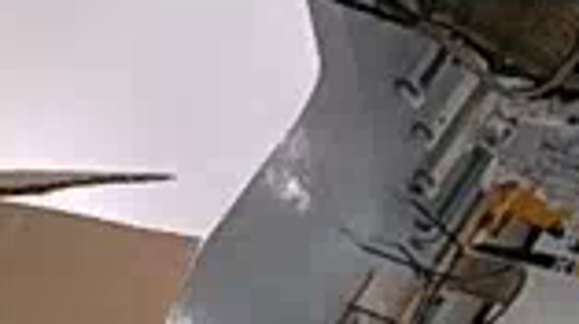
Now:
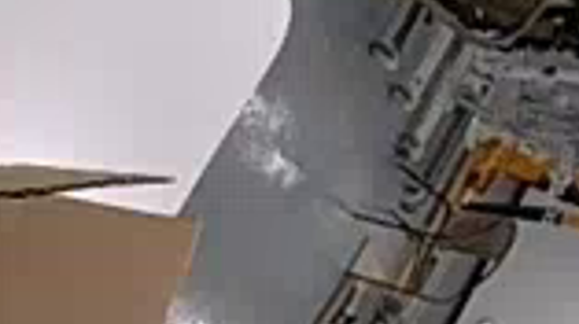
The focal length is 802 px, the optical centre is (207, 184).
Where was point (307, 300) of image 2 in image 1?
out of view
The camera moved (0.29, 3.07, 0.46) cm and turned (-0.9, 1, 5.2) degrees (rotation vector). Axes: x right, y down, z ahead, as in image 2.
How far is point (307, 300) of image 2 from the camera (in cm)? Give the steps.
In image 1: out of view, so can't triangulate
Depth by eye ~ 418.9 cm
